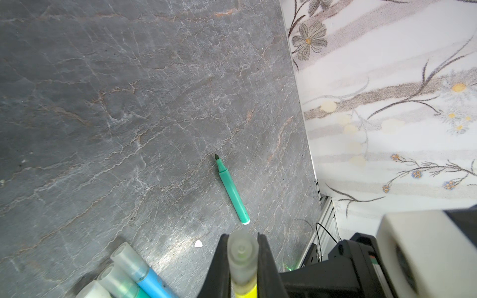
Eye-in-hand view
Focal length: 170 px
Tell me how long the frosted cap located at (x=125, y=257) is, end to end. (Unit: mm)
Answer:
about 38 mm
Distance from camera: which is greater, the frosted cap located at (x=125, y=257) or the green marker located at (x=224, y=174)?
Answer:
the green marker
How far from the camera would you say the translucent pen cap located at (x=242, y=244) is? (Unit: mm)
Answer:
about 79 mm
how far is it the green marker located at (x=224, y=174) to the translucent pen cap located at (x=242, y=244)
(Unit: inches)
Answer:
about 6.8 in
